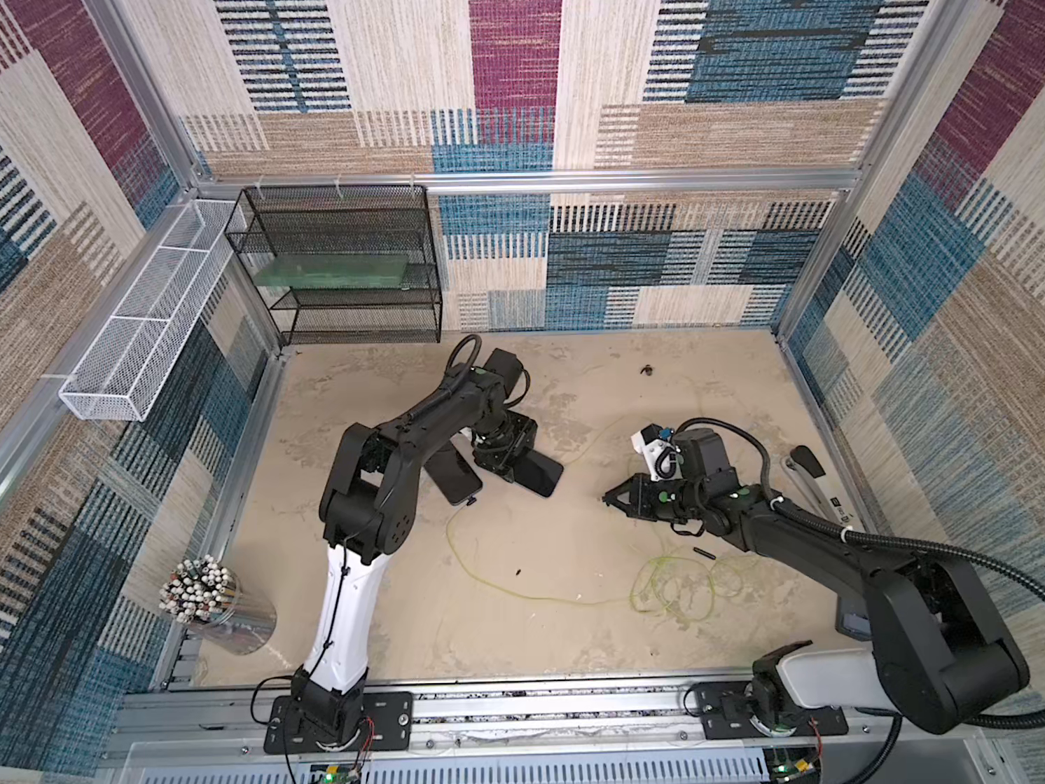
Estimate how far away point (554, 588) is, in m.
0.868
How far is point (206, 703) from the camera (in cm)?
78.6
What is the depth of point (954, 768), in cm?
71.7
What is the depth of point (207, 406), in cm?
100.5
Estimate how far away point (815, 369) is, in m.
1.163
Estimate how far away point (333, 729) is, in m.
0.646
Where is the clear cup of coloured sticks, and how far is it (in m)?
(203, 593), 0.684 m
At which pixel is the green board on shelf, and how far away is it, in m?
(272, 271), 1.048 m
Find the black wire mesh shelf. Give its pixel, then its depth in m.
(342, 264), 1.078 m
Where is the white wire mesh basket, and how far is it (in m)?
(127, 361), 0.731 m
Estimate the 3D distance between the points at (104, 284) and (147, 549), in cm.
40.8
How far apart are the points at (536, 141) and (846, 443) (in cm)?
83.3
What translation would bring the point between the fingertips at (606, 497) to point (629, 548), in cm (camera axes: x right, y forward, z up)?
4.6, 3.1, -9.4
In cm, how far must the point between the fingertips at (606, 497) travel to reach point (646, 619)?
19.7
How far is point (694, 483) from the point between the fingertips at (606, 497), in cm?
20.9
